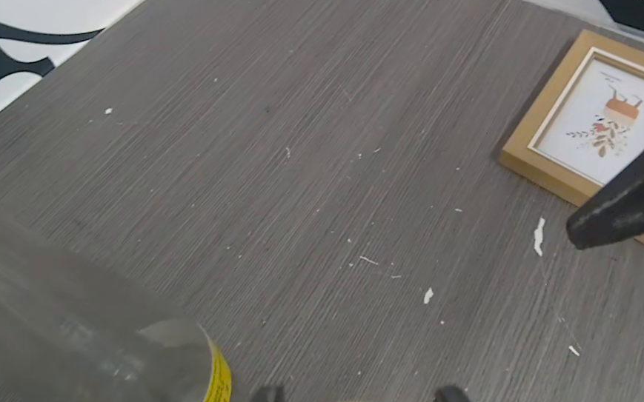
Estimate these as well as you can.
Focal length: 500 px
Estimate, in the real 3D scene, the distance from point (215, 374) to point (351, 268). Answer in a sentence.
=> Measured in 3D, the distance from point (215, 374) to point (351, 268) is 17 cm.
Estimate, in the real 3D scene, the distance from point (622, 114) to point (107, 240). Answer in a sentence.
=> Measured in 3D, the distance from point (622, 114) to point (107, 240) is 50 cm.
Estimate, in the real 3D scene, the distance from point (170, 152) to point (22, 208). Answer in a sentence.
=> Measured in 3D, the distance from point (170, 152) to point (22, 208) is 14 cm.
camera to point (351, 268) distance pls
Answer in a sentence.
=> From the look of it, point (351, 268) is 43 cm from the camera.
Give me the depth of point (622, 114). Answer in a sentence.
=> The distance between the lens and point (622, 114) is 47 cm.
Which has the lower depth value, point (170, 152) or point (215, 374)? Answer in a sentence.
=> In the comparison between point (170, 152) and point (215, 374), the closer to the camera is point (215, 374).
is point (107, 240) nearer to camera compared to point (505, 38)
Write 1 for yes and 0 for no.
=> 1
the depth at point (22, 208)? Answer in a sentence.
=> The camera sees point (22, 208) at a depth of 50 cm.
